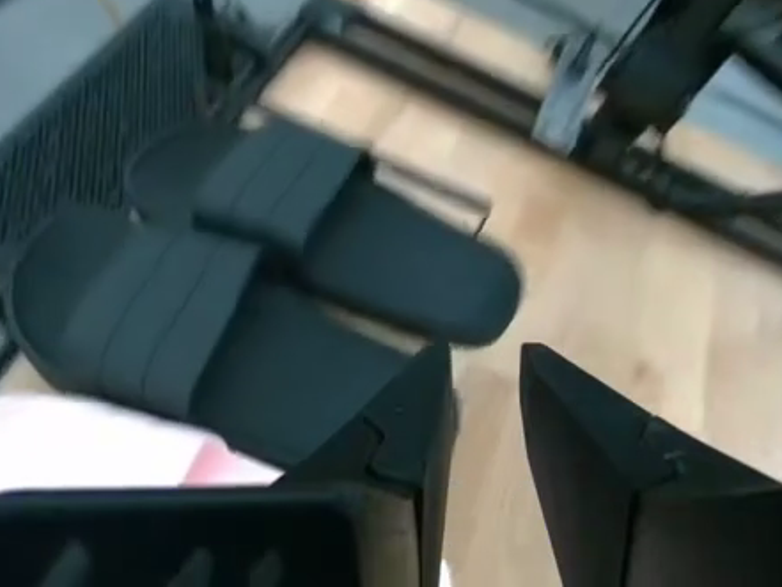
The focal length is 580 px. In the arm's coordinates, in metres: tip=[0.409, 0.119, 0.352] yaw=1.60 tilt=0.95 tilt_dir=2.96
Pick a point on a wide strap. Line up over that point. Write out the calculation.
Wide strap: pixel (148, 321)
Where the gripper would land: (311, 568)
Gap right in the picture: about -0.102 m
Gap up in the picture: about 0.079 m
Picture right, in the arm's axes = (cos(yaw), sin(yaw)) = (cos(1.60), sin(1.60)) = (-0.029, 1.000)
Picture up, in the arm's axes = (-sin(yaw), cos(yaw)) = (-1.000, -0.029)
Move = gap right * picture right + gap up * picture up = -0.102 * (-0.029, 1.000) + 0.079 * (-1.000, -0.029) = (-0.076, -0.104) m
Goal = tip + move = (0.409, 0.119) + (-0.076, -0.104) = (0.333, 0.015) m
Distance to move = sqrt((-0.076)^2 + (-0.104)^2) = 0.129 m
Lined up already (within 0.02 m)? 0.129 >= 0.02, so no
